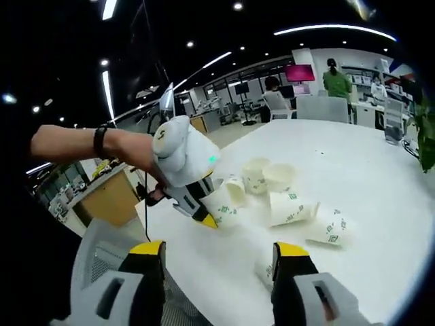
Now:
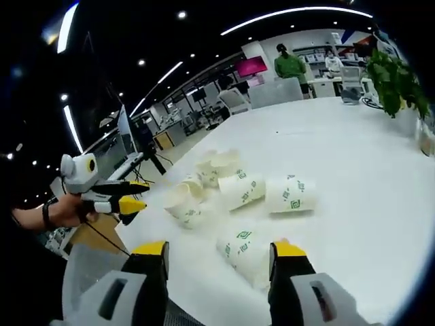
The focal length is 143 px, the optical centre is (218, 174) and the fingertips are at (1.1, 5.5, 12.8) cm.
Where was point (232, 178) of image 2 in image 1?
[281, 195]
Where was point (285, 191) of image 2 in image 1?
[329, 225]
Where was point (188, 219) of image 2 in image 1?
[221, 216]
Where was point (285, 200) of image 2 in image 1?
[327, 233]
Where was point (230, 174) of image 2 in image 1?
[279, 190]
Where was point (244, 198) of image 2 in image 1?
[288, 219]
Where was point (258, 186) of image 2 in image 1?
[303, 210]
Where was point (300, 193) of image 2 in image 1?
[340, 230]
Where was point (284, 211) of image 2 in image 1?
[320, 241]
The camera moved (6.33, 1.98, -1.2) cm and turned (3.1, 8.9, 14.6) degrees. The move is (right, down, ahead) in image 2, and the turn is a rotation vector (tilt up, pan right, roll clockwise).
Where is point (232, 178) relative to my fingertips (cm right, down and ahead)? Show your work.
Same point in image 1: (281, 195)
Lens distortion: too large to triangulate
Depth by eye ≈ 27.6 cm
Right of the camera = (x - centre x) × depth / focal length = (232 - 218) × 27.6 / 143 = 2.7 cm
Down from the camera = (y - centre y) × depth / focal length = (178 - 174) × 27.6 / 143 = 0.8 cm
From the fingertips = (right, down, depth) - fingertips = (2.7, 0.8, 27.6) - (1.1, 5.5, 12.8) = (1.6, -4.7, 14.8) cm
Between the fingers? no
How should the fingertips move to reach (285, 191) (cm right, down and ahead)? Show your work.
Same point in image 1: (329, 225)
Lens distortion: too large to triangulate
Depth by eye ≈ 20.1 cm
Right of the camera ≈ 10.3 cm
Down from the camera ≈ 2.6 cm
From the fingertips = (right, down, depth) - fingertips = (10.3, 2.6, 20.1) - (1.1, 5.5, 12.8) = (9.2, -2.9, 7.3) cm
Between the fingers? no
